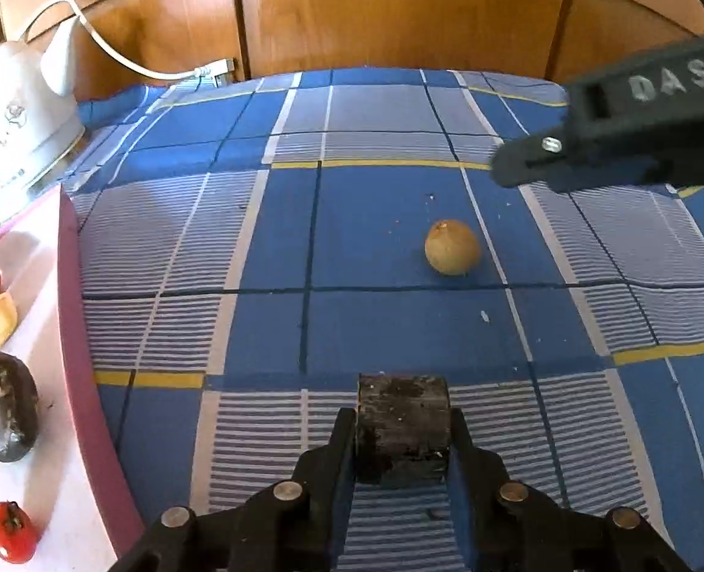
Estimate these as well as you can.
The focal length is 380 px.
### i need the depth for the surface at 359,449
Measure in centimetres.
9.7 cm

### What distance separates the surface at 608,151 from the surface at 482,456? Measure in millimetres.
86 mm

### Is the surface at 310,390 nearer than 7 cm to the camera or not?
no

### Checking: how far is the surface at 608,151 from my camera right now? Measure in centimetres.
7.4 cm

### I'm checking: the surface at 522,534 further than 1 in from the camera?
yes

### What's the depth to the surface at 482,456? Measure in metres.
0.083 m

